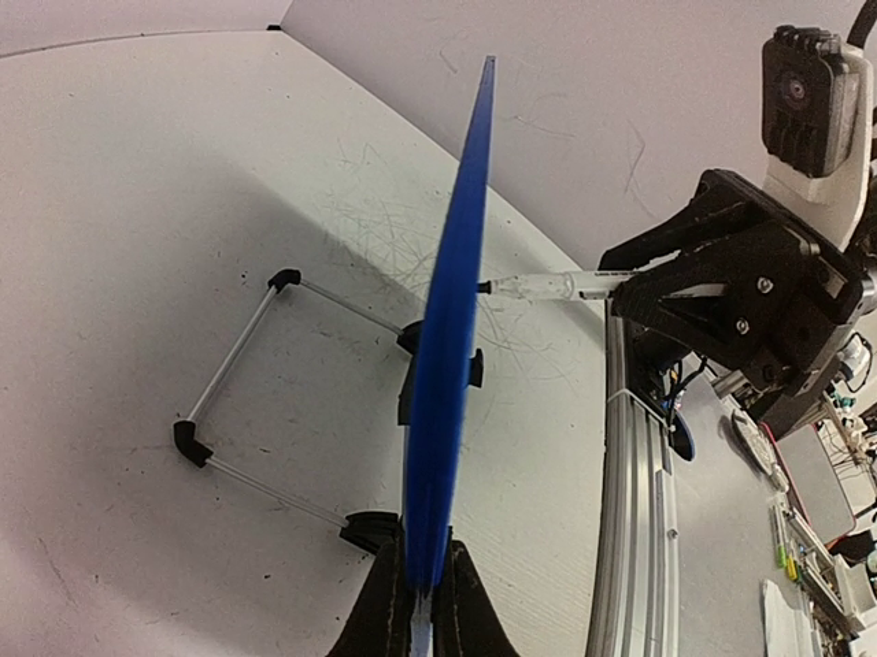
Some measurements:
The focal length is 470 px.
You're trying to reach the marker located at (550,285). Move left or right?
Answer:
That's right.
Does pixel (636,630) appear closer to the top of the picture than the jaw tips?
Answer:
No.
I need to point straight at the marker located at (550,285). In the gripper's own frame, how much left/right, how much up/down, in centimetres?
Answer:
Move the gripper 4.1 cm right and 3.1 cm up.
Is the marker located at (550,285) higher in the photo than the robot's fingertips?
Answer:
Yes.
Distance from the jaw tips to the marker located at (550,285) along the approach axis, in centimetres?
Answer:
The marker located at (550,285) is 8.2 cm ahead.
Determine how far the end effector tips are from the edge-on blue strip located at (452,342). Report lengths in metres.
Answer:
It measures 0.063 m.
